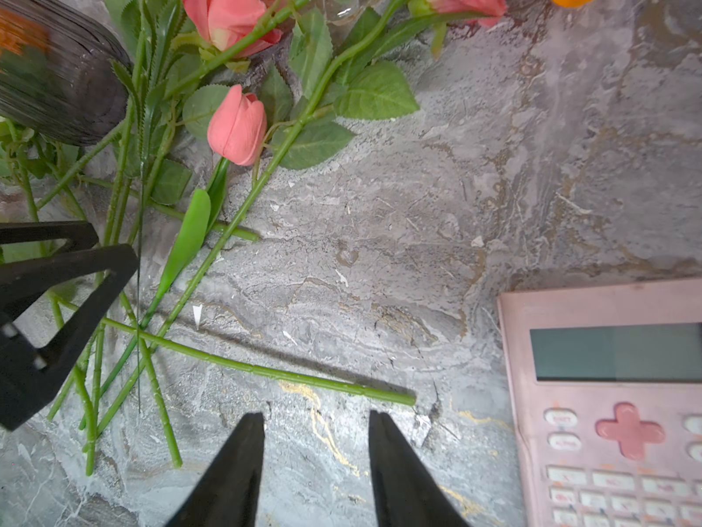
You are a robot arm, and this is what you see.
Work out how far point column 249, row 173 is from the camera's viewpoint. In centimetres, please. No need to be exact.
22 cm

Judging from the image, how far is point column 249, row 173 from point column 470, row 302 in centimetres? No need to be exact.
17 cm

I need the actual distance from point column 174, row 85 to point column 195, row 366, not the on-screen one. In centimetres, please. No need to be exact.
20 cm

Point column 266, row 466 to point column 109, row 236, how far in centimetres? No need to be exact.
21 cm

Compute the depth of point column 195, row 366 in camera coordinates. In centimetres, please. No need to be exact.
23 cm

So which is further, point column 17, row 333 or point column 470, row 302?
Point column 470, row 302

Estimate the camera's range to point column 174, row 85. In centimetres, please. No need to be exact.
20 cm

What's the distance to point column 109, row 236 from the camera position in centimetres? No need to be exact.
22 cm

